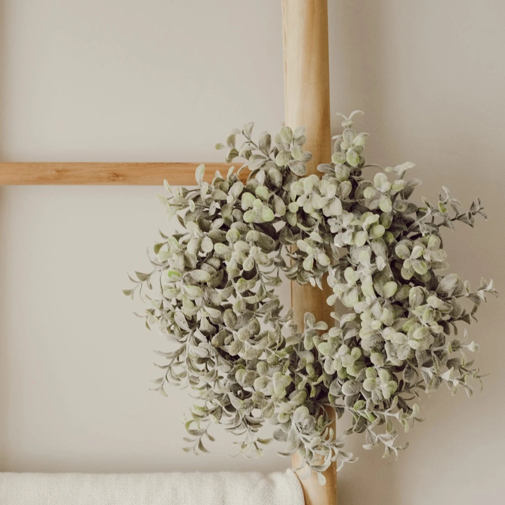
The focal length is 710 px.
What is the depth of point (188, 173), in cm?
73.9
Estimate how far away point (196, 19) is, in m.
0.790
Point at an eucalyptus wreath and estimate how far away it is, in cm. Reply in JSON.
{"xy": [303, 250], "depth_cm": 65.9}
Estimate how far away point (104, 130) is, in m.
0.790
